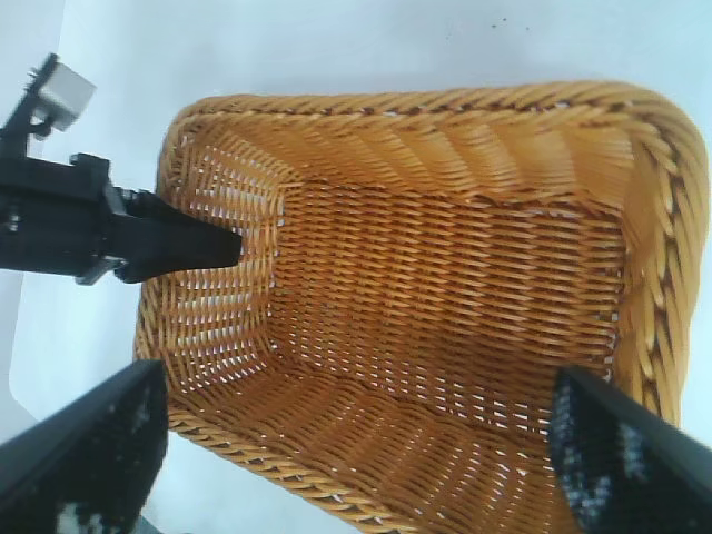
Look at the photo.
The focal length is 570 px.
[request] Where along the depth axis is the spot at (104,415), counting from the camera? (Unit: centimeters)
[reply] 9.2
[request] Estimate the distance from the camera to the spot at (354,101). (Unit: centimeters)
[reply] 25.9
[request] Estimate the camera's range to the spot at (646,75). (Unit: centimeters)
[reply] 25.9
[request] Which object lies further away from the lens, the spot at (187,354) or the spot at (644,314)?
[reply] spot at (187,354)
[request] For the spot at (606,428) and the spot at (510,246), whose distance to the camera is larger?
[reply] spot at (510,246)
[request] Give an estimate of the distance between the spot at (354,101) and the spot at (644,314). (Unit: centimeters)
[reply] 15.3
